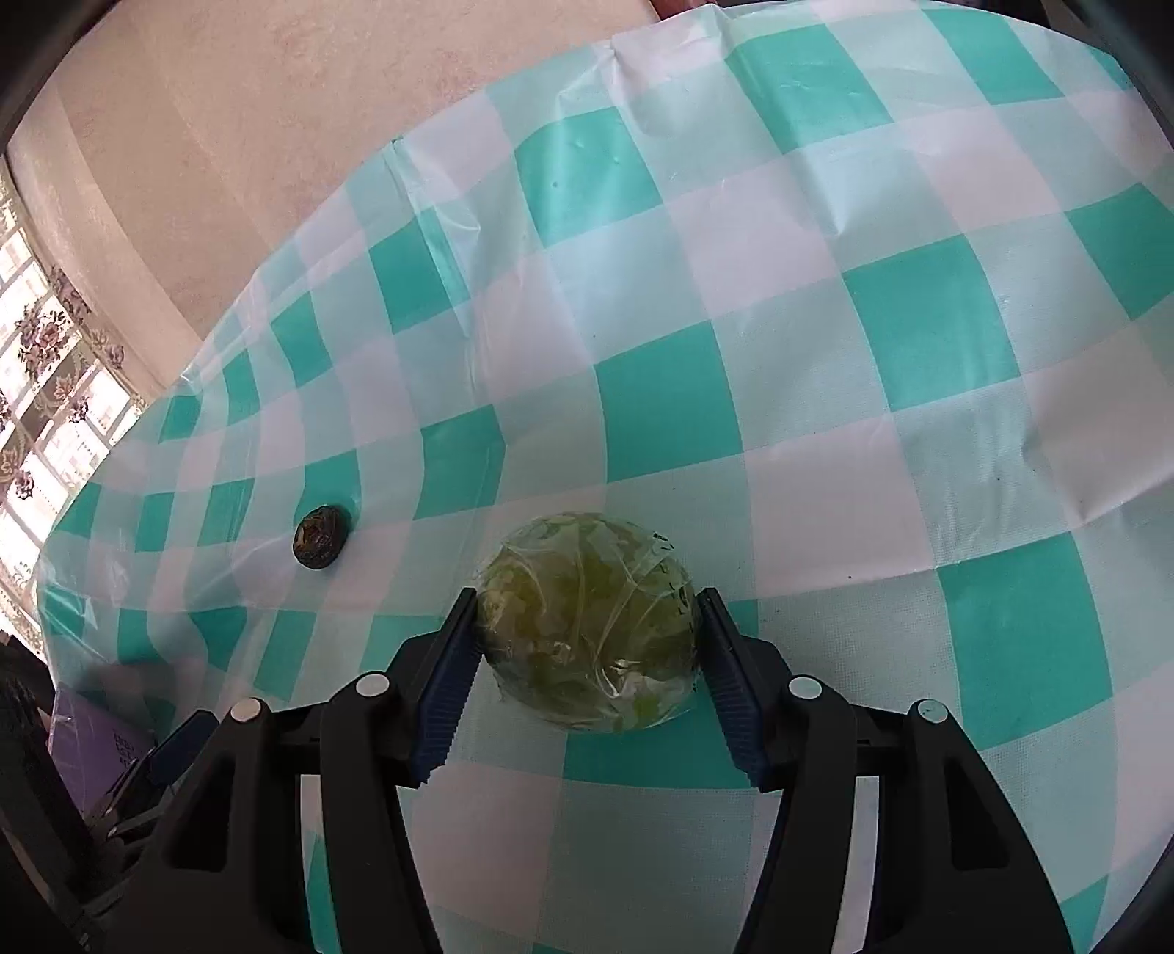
Is a finger opening of 0.021 metres wide enough for the plastic-wrapped green fruit seen at column 585, row 601? Write 1 for yes and 0 for no. 0
State whether the teal checkered cloth seen at column 813, row 293 lies to the right or left of the plastic-wrapped green fruit seen at column 585, row 601 as seen in the image. right
When the teal checkered cloth seen at column 813, row 293 is moved over to the plastic-wrapped green fruit seen at column 585, row 601, does it end up farther from the camera or closer to it? closer
Image-space vertical direction needed to move the teal checkered cloth seen at column 813, row 293 onto the plastic-wrapped green fruit seen at column 585, row 601: up or down? down
